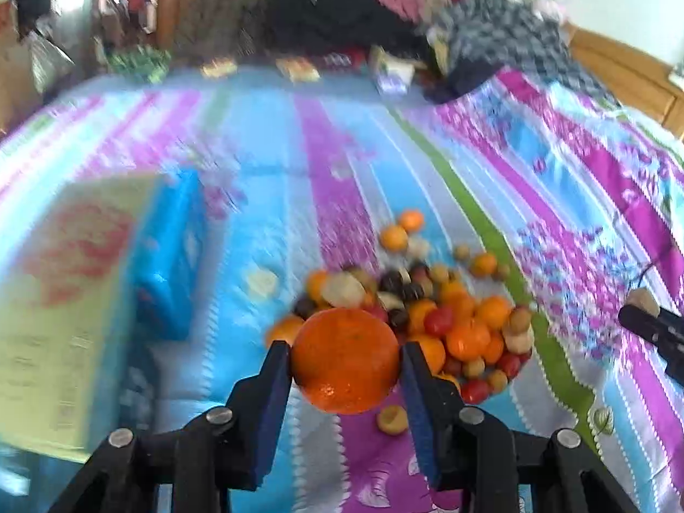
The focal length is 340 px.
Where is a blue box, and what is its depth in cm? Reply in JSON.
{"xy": [171, 239], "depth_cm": 24.7}
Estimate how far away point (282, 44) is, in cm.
121.6
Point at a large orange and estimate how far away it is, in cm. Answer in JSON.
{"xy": [344, 352], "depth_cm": 10.8}
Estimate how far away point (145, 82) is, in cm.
76.2
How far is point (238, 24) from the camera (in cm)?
131.3
